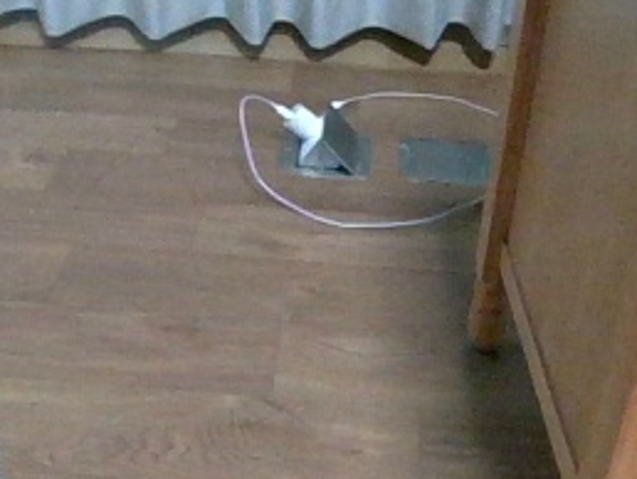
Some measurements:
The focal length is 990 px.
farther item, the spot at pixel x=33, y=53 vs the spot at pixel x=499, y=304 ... the spot at pixel x=33, y=53
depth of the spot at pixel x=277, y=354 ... 37.9 in
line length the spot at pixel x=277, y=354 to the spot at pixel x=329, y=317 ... 3.2 in
